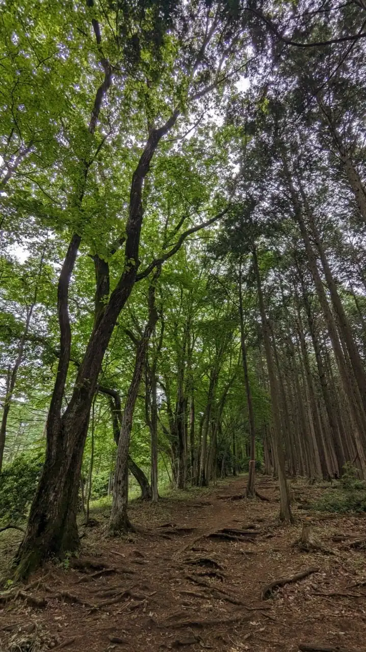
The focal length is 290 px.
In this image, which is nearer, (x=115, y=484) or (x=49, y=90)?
(x=49, y=90)

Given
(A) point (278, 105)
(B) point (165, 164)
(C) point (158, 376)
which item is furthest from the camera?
(C) point (158, 376)

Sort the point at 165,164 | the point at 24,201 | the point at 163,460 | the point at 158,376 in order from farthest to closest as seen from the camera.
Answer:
the point at 163,460, the point at 158,376, the point at 165,164, the point at 24,201

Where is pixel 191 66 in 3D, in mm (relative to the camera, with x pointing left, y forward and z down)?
(-194, 6688, -5999)

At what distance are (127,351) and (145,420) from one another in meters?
4.17

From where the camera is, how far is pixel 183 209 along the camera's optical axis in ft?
33.9

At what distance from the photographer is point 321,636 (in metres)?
3.24

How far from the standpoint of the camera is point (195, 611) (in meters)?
3.93

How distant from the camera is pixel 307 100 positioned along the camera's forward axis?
6820 millimetres

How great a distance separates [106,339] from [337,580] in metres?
5.96

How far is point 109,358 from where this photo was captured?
1151 cm

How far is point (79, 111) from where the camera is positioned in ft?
24.4

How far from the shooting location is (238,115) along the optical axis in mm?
8047

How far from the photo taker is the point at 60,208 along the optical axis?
5664 millimetres

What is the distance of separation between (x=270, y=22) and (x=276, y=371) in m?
18.7

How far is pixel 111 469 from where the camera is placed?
12.9 metres

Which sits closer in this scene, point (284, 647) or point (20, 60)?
point (284, 647)

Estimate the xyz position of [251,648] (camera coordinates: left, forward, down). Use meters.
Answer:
(-0.74, 3.17, 3.52)

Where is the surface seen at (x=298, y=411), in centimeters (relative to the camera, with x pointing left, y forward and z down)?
(-763, 1916, 566)

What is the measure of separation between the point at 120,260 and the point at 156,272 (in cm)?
253

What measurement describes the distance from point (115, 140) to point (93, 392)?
7013 mm

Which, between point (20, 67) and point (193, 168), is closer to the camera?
point (20, 67)

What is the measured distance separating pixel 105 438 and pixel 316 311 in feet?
41.6
